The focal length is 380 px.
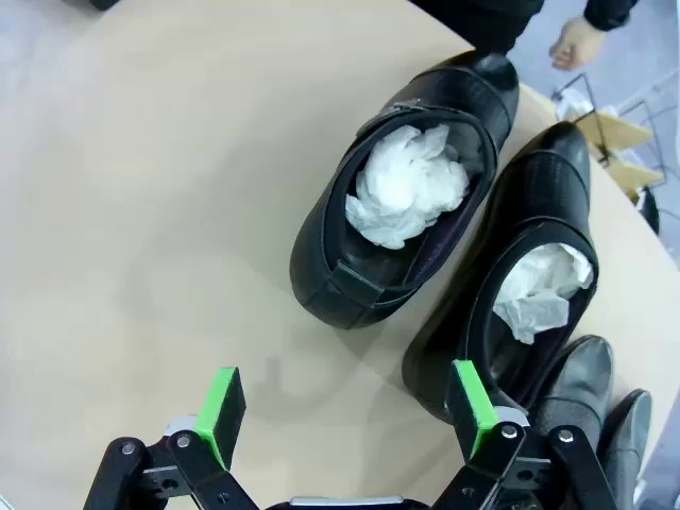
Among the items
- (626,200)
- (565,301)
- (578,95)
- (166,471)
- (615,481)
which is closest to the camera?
(166,471)

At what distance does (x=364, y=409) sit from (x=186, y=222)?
0.585ft

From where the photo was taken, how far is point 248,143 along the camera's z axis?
26.7 cm

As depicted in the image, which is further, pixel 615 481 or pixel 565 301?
pixel 615 481

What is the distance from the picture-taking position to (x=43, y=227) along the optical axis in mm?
232

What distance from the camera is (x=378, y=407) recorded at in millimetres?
256

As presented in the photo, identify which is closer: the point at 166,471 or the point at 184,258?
the point at 166,471

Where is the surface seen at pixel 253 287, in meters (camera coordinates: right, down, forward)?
(-0.058, 0.017, 0.254)

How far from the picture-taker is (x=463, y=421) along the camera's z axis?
0.11 metres

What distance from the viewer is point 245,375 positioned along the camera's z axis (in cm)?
24.4

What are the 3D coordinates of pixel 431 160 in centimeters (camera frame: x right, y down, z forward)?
(5.2, -5.8, 21.3)

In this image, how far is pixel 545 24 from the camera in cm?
139.5

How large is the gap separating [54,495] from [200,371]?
17.6 centimetres

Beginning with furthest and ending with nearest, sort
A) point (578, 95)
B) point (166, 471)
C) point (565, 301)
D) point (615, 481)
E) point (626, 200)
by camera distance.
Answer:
point (578, 95) > point (626, 200) > point (615, 481) > point (565, 301) > point (166, 471)

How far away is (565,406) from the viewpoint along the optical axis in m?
0.24

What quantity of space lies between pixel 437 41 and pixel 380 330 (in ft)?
0.86

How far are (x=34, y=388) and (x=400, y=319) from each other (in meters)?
0.28

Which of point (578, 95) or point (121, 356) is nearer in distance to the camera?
point (121, 356)

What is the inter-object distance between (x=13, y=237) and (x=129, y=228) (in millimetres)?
110

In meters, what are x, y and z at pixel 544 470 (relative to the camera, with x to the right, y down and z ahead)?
(0.053, 0.054, 0.081)

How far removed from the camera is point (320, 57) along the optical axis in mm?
288

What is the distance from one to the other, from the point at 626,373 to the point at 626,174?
116.8cm

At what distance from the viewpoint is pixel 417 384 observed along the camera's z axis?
0.782 feet
